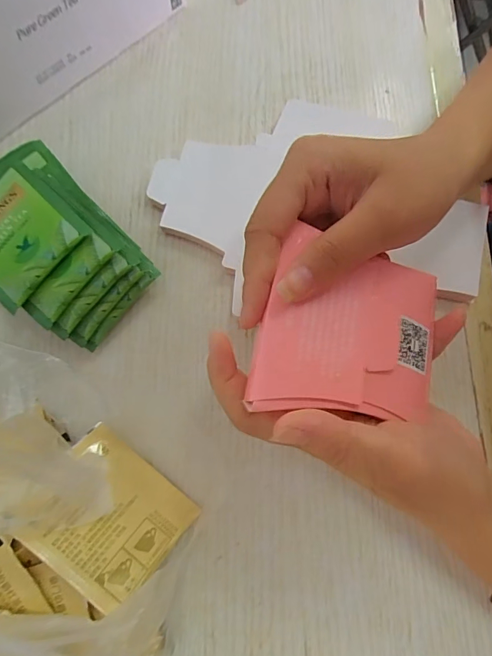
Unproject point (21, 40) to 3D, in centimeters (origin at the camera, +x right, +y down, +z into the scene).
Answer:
(-13.5, -17.2, 26.0)

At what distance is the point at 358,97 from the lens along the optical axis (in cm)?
30.0

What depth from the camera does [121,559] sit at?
20.0cm

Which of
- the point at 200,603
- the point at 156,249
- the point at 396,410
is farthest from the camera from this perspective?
the point at 156,249

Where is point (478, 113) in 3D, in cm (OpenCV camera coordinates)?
(11.5, -10.5, 20.0)

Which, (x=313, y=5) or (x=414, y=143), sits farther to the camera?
(x=313, y=5)

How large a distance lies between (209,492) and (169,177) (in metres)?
0.202

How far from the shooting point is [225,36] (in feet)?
1.039

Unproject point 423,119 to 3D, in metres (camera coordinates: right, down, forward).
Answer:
(0.128, -0.149, 0.293)

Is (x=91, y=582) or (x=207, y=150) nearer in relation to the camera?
(x=91, y=582)

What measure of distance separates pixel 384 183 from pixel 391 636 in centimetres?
23.3

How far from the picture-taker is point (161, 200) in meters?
0.273

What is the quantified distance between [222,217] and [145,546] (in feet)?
0.651

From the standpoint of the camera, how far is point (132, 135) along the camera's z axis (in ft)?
0.979

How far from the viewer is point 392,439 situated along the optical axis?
0.473 ft

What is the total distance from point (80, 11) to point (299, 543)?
35.4cm

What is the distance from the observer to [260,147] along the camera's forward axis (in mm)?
279

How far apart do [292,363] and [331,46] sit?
276 mm

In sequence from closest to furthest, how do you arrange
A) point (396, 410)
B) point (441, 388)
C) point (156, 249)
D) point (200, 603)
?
point (396, 410) < point (200, 603) < point (441, 388) < point (156, 249)

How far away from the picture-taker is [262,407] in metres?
0.157

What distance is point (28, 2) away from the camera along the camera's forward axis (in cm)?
24.7

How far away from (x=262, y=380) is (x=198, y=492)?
10.8cm

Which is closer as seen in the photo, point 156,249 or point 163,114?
point 156,249
